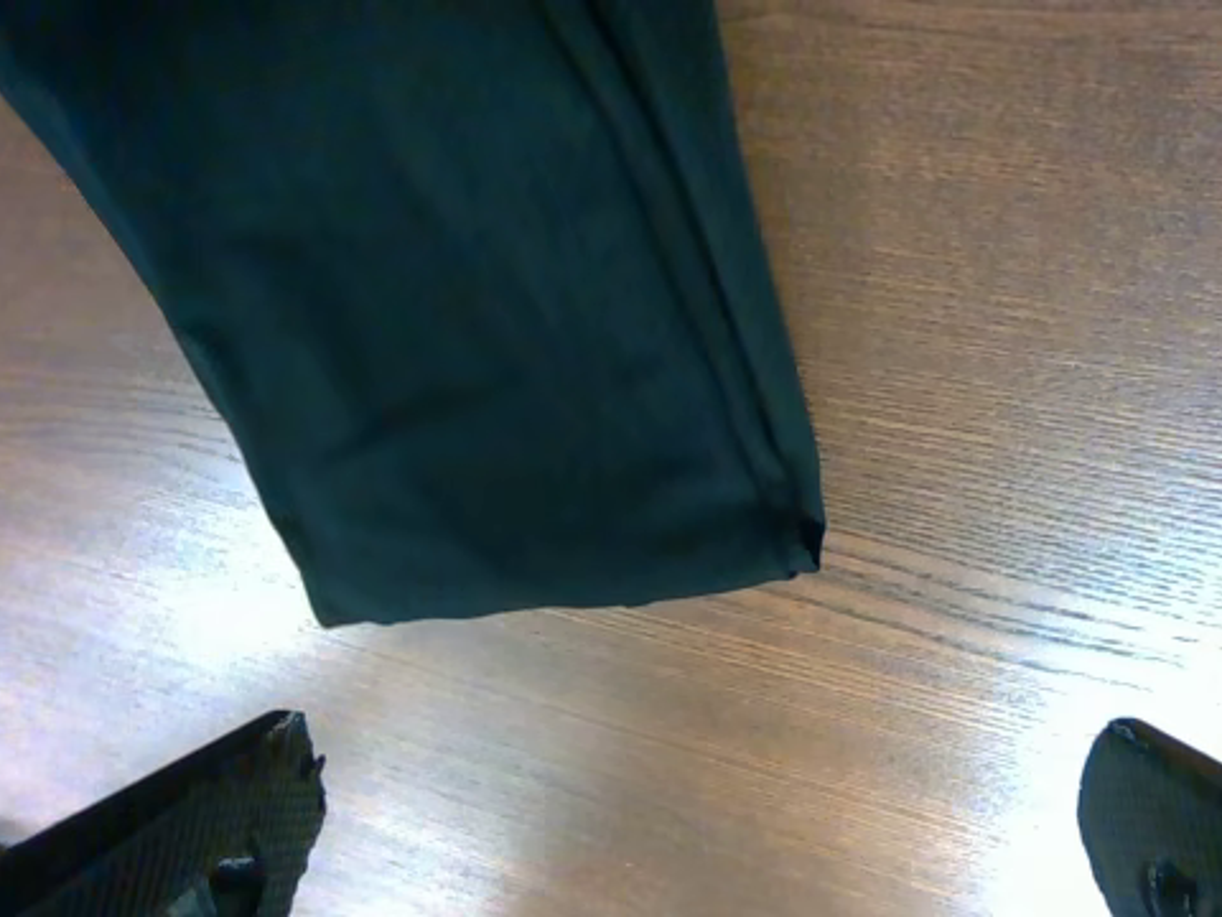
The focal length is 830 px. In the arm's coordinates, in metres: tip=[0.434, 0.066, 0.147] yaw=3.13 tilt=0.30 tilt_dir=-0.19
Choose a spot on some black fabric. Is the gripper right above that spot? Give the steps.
Black fabric: at (416, 189)
Spot straight below the gripper: (864, 387)
Error right in the image: about -0.135 m
Error up in the image: about 0.050 m
Image right, in the arm's axes = (cos(yaw), sin(yaw)) = (cos(3.13), sin(3.13)) = (-1.000, 0.012)
Image up, in the arm's axes = (-sin(yaw), cos(yaw)) = (-0.012, -1.000)
Move = error right * image right + error up * image up = -0.135 * (-1.000, 0.012) + 0.050 * (-0.012, -1.000) = (0.134, -0.052) m
Goal = tip + move = (0.434, 0.066) + (0.134, -0.052) = (0.568, 0.014) m
Distance to move = sqrt(0.134^2 + (-0.052)^2) = 0.144 m
Lined up (within 0.02 m)? 0.144 >= 0.02, so no
